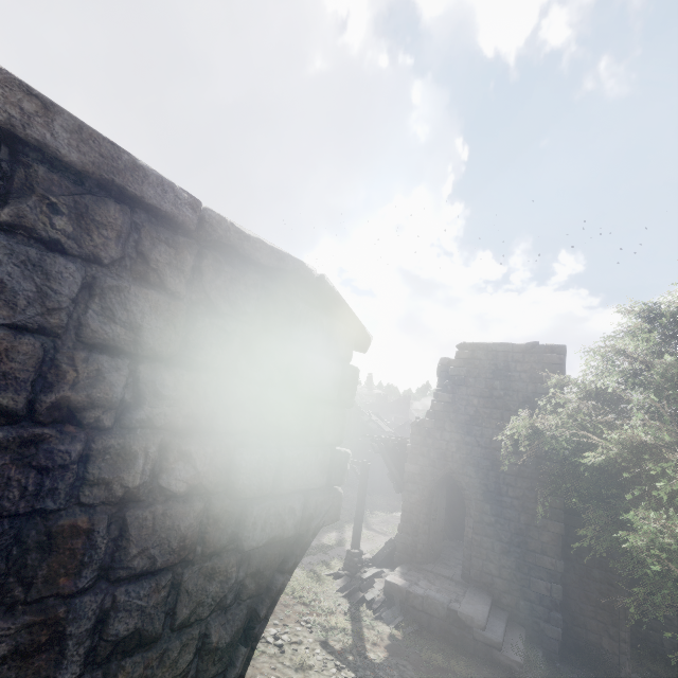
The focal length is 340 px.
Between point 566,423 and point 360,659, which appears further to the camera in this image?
point 360,659

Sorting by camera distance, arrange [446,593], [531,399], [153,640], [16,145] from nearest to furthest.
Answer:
[16,145] < [153,640] < [446,593] < [531,399]

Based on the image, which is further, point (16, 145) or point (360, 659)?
point (360, 659)

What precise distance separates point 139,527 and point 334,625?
11.4 m

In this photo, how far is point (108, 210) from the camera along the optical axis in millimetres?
1845

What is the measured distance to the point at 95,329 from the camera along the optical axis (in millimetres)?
1801

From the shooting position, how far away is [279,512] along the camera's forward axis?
2.84 m

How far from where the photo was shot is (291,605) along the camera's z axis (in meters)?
11.1

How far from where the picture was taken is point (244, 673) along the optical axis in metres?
2.57

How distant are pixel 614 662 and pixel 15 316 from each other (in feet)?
60.6

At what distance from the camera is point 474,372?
15156mm

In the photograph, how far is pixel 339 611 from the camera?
11336 millimetres

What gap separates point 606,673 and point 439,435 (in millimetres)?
9079

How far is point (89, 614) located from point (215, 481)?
2.88 feet

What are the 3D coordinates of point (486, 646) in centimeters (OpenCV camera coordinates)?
(463, 963, 1061)

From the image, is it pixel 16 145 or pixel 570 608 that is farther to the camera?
pixel 570 608

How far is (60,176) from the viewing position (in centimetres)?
167

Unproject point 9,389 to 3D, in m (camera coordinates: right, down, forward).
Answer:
(-1.49, 0.23, 1.53)

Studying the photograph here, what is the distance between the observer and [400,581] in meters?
12.6

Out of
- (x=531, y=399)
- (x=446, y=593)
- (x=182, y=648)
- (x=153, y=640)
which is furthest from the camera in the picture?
(x=531, y=399)

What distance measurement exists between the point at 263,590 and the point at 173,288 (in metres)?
2.49

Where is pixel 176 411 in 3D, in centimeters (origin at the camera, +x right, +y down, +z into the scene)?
(-104, 46, 216)

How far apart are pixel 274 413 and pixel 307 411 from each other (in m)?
0.43
